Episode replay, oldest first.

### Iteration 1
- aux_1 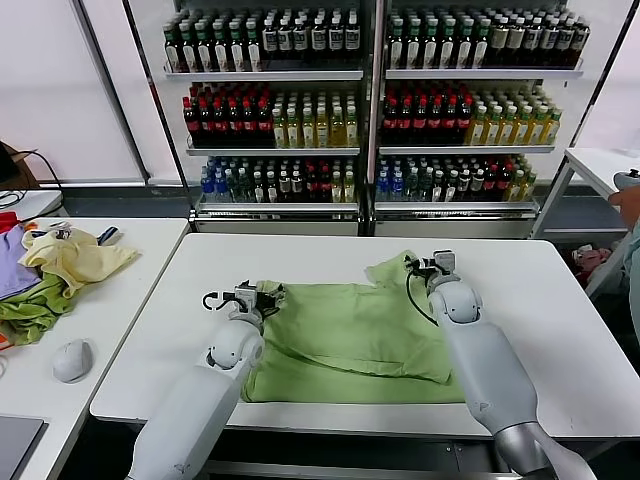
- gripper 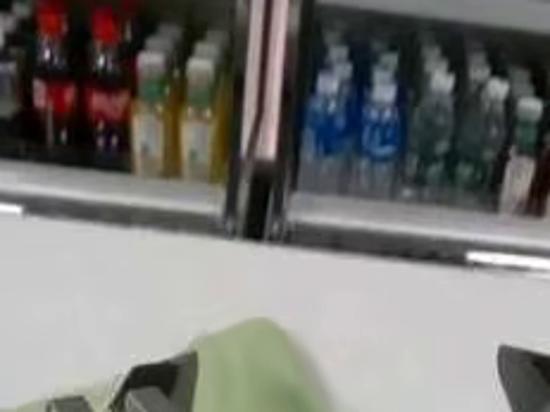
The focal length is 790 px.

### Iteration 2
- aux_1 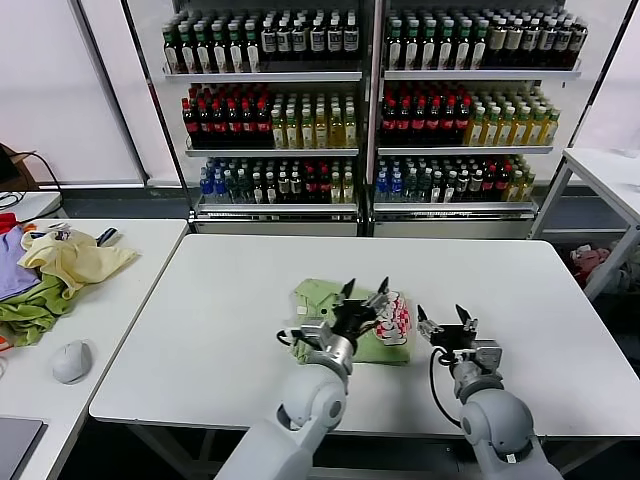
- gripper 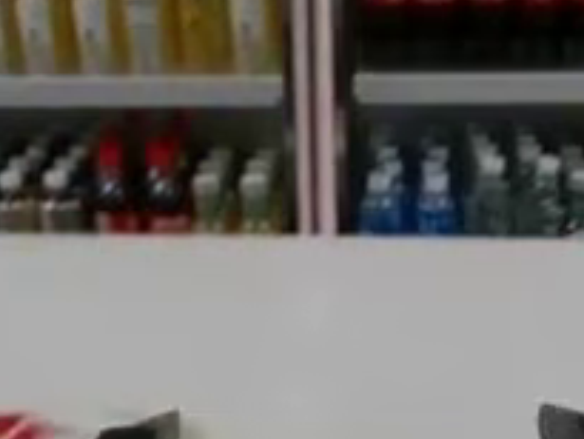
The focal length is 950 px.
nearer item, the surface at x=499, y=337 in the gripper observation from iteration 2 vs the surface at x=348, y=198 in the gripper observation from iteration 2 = surface at x=499, y=337 in the gripper observation from iteration 2
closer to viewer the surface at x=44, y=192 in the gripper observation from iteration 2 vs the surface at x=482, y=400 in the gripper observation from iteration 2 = surface at x=482, y=400 in the gripper observation from iteration 2
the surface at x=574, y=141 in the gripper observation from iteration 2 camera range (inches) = 60.2
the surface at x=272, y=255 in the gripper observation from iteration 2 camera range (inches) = 20.7
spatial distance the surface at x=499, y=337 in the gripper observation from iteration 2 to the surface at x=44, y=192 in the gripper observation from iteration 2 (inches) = 43.6
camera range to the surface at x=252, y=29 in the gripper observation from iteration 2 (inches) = 52.4
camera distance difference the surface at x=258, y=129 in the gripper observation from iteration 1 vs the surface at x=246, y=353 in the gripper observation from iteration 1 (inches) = 31.8
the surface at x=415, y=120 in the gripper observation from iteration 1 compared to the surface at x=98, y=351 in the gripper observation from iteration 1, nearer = surface at x=98, y=351 in the gripper observation from iteration 1
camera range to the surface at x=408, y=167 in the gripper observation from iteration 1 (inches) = 46.7
